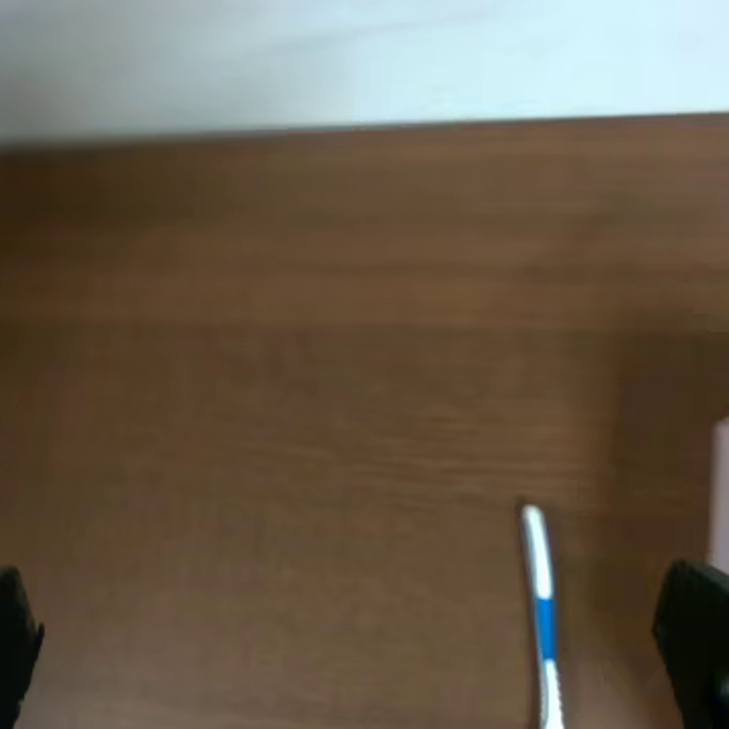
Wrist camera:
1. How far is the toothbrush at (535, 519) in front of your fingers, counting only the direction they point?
22.1 centimetres.
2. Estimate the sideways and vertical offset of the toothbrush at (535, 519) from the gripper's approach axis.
Right by 10.1 centimetres / down by 16.5 centimetres.
